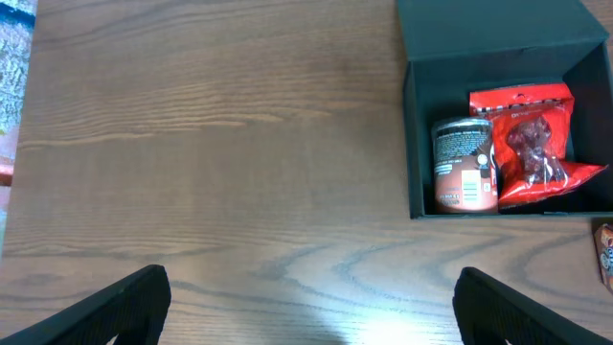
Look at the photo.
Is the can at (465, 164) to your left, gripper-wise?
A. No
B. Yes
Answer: A
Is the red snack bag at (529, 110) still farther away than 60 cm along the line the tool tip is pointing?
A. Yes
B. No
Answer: B
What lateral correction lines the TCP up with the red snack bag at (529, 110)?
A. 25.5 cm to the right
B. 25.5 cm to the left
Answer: A
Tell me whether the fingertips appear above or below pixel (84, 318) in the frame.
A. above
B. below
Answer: A
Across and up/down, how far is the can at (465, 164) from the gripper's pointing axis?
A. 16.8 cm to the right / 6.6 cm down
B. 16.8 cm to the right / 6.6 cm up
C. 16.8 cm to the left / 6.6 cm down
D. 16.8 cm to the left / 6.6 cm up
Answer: A
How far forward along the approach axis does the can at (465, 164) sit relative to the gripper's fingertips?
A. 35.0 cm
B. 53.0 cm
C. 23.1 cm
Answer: C
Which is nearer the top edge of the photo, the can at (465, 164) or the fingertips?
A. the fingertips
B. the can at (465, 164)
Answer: B
